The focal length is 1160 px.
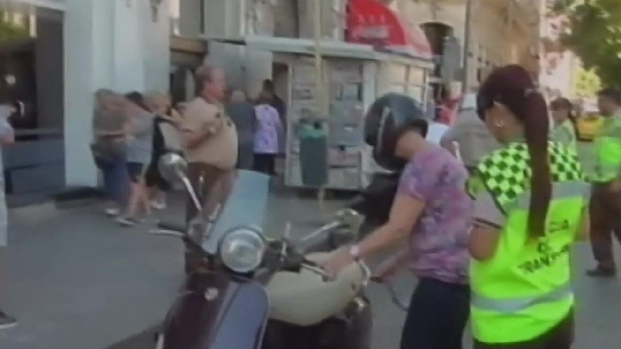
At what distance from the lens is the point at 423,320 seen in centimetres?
396

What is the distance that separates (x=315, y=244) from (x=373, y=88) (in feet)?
1.97

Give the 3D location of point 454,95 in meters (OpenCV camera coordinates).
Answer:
(0.46, -0.25, 3.69)

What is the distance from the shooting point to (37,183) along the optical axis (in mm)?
9367

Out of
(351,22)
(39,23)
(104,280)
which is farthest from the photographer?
(39,23)

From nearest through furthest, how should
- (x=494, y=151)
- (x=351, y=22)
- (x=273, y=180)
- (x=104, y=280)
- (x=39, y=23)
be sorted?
(x=494, y=151) < (x=273, y=180) < (x=351, y=22) < (x=104, y=280) < (x=39, y=23)

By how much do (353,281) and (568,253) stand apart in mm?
1160

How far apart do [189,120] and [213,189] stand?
5.13 ft

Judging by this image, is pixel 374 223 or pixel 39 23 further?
pixel 39 23

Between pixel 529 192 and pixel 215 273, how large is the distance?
97 centimetres

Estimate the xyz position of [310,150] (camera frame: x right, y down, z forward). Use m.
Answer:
(0.00, -0.10, 4.62)

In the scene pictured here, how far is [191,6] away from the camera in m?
8.31

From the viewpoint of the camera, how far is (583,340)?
13.3ft

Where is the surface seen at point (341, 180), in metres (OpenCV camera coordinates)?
(0.13, 0.02, 4.67)

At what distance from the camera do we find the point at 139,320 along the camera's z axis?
578 centimetres

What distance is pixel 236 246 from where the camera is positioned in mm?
3279

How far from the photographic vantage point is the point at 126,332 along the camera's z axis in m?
5.68

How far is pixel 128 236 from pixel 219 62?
214 centimetres

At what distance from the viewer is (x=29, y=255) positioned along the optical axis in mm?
7459

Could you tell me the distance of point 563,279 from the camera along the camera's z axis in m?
3.17

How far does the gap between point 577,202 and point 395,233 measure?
0.75 m

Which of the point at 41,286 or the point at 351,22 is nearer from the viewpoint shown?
the point at 351,22

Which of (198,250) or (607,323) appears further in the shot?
(607,323)
